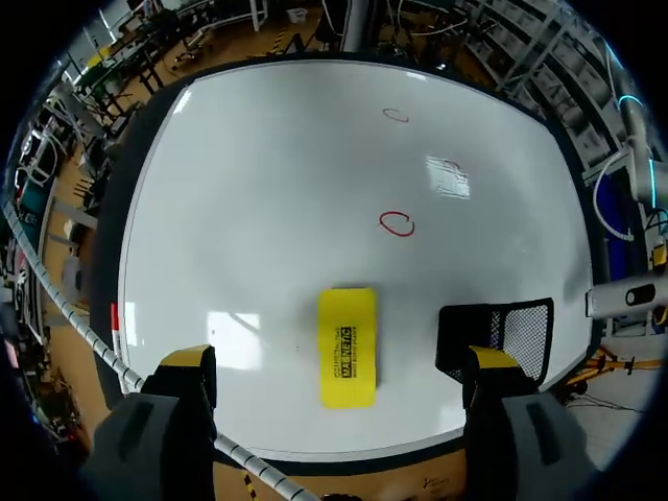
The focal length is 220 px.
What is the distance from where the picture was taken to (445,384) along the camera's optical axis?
0.192m

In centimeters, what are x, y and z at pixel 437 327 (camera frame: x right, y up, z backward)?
(10.2, -7.4, -20.4)

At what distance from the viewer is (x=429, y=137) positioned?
24.9 centimetres

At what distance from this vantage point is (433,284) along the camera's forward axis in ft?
0.696

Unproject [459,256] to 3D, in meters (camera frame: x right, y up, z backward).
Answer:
(0.134, -0.001, -0.220)

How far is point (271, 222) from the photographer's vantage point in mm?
212

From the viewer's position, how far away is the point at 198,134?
0.230 m

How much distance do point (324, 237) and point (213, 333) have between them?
0.151 meters

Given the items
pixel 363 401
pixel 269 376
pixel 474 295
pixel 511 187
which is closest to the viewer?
pixel 363 401

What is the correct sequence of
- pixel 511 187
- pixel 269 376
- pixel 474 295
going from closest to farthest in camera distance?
pixel 269 376
pixel 474 295
pixel 511 187

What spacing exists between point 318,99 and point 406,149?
14.1 cm

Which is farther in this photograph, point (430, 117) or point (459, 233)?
point (430, 117)

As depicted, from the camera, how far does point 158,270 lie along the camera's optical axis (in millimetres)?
193

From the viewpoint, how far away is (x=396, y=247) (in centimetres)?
21.6

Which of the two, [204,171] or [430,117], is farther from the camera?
[430,117]

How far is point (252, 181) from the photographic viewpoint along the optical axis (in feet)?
0.721

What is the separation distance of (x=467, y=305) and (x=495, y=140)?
284mm

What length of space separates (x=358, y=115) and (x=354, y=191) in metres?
0.120

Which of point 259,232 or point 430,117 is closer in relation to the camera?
point 259,232

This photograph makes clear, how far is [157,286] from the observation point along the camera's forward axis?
0.190 m

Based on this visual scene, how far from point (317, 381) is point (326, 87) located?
378mm

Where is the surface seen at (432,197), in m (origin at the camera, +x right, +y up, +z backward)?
(0.107, 0.066, -0.230)

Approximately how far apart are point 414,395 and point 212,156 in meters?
0.365
